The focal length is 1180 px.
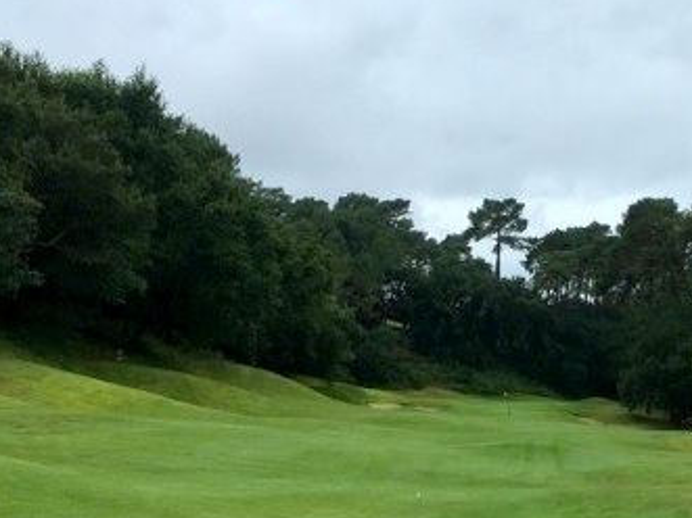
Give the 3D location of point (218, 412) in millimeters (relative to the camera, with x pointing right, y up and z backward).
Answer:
(-4886, -5924, -45815)

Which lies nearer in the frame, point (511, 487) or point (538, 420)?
point (511, 487)

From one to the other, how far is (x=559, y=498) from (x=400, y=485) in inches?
145

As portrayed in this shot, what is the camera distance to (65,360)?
57.3 meters

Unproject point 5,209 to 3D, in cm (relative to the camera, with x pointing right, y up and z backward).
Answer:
(-1392, 196, -5025)

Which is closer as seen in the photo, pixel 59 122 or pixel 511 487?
pixel 511 487

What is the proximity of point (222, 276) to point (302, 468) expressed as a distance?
40116mm

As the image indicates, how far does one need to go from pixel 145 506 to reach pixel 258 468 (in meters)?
7.61

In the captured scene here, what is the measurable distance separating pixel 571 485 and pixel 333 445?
8.15 m

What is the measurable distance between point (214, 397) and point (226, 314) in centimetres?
1213

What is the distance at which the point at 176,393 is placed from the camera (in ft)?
183

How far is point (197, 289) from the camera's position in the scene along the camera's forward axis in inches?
2611

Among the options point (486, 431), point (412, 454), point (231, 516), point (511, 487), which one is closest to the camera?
point (231, 516)

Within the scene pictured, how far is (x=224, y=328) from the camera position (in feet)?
226

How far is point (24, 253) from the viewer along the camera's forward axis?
190 ft

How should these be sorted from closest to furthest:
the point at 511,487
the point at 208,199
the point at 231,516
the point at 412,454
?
the point at 231,516 → the point at 511,487 → the point at 412,454 → the point at 208,199

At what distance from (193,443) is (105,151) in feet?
110

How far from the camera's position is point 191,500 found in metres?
19.5

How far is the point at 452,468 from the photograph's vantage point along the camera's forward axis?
28.6m

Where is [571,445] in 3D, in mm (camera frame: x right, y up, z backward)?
(8213, -6815, -42276)

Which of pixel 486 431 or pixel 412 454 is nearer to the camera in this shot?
pixel 412 454

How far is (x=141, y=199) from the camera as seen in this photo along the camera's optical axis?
59686 millimetres

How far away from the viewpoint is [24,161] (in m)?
56.3
